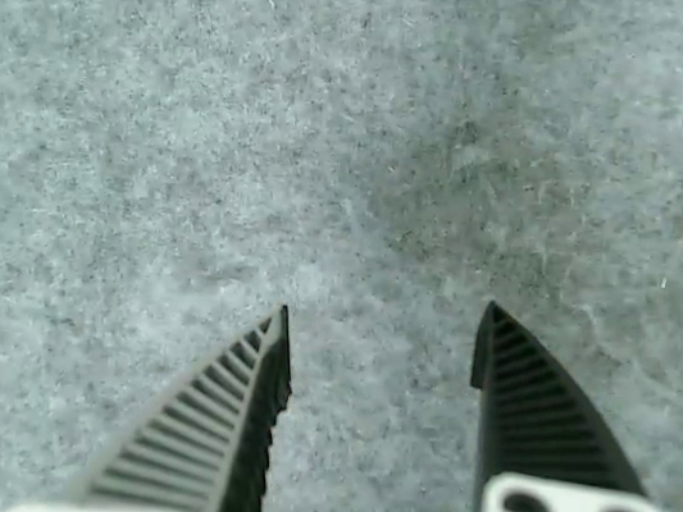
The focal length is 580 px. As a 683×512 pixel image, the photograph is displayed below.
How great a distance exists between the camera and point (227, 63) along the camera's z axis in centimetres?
18.2

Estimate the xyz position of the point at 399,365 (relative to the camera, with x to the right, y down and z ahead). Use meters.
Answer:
(0.018, 0.034, 0.184)

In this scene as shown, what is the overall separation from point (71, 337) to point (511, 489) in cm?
15.3

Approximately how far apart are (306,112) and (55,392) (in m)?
0.119

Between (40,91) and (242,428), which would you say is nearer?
(242,428)

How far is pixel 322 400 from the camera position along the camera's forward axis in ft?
0.607

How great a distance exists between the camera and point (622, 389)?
18.6cm

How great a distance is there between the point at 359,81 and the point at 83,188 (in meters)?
0.093

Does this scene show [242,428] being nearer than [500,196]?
Yes

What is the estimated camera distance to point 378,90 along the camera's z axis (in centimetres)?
18.2

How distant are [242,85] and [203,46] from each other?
0.056 ft

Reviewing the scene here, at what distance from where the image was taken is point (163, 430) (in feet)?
0.298

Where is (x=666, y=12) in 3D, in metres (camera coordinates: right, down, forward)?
(0.103, -0.077, 0.182)

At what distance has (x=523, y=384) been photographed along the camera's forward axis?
10.2cm

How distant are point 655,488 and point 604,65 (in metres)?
0.135

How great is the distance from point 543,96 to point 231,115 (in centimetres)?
9.8

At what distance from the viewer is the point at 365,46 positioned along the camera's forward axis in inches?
7.17

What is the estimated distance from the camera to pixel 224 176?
0.599 ft

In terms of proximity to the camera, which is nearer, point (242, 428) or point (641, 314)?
point (242, 428)

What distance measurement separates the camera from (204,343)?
185mm

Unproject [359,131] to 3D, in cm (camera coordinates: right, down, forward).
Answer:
(0.6, -3.9, 18.3)
